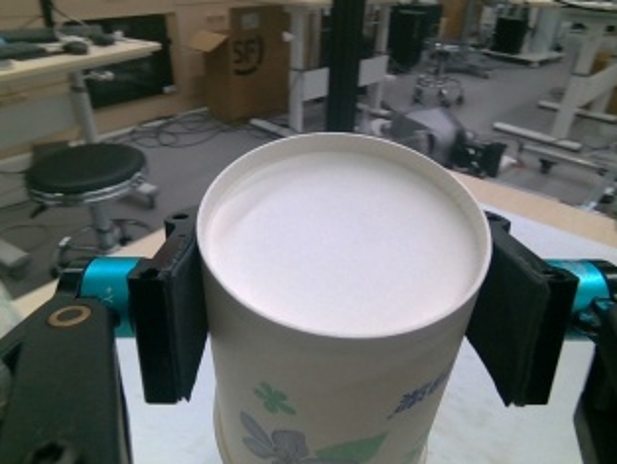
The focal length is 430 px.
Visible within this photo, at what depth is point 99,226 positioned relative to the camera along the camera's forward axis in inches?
49.78

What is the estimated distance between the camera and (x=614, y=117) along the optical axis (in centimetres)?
290.6

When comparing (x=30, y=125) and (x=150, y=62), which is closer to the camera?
(x=30, y=125)

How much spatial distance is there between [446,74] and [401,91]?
83.2cm

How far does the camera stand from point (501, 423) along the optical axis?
0.314 meters

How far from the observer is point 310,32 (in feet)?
7.710

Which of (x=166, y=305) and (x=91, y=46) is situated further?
(x=91, y=46)

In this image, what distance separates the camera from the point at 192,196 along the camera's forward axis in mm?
1901

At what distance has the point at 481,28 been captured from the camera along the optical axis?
4.689 metres

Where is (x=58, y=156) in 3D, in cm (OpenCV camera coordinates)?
(-71.8, -21.5, 119.6)

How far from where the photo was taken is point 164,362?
7.8 centimetres

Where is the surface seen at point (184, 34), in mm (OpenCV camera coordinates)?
(-788, -1249, 2670)

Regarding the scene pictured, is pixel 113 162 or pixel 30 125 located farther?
pixel 30 125

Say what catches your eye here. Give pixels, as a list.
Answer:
- white paper cup [340, 291]

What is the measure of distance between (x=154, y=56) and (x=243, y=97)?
607mm

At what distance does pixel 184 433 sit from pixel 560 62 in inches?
215.75

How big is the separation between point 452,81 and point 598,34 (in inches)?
51.19

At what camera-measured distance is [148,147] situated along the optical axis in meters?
2.361
